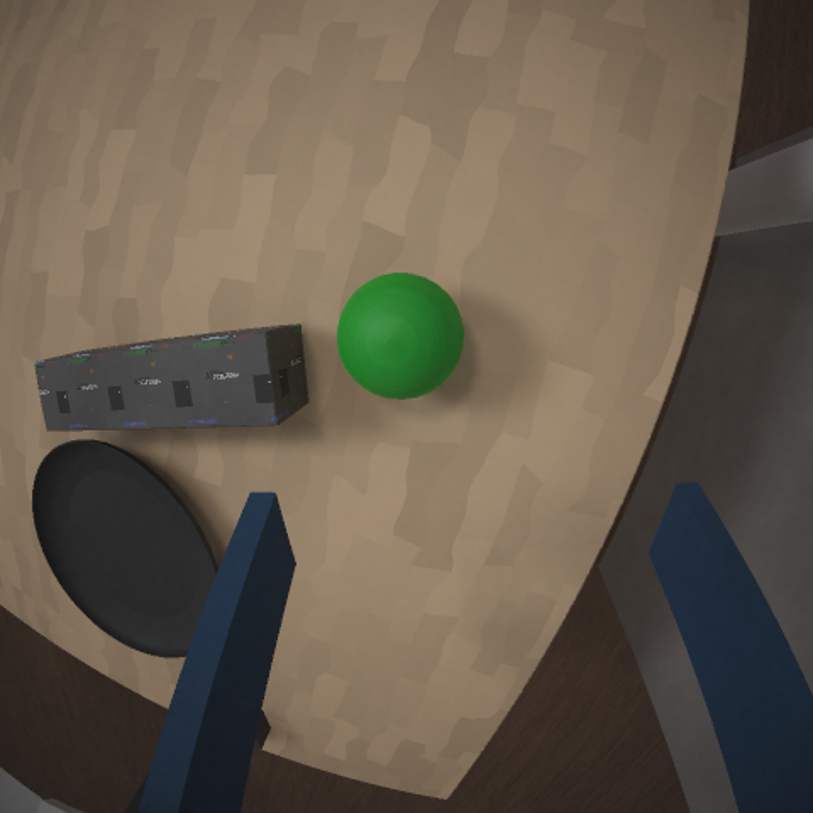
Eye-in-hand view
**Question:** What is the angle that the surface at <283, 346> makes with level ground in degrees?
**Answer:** 90°

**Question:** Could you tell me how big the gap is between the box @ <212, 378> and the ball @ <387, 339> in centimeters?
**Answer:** 3.3 cm

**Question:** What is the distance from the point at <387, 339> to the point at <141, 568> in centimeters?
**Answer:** 31.1 cm

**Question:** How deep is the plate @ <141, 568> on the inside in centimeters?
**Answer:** 2.0 cm

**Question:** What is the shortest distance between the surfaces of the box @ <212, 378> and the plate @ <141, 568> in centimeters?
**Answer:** 1.6 cm

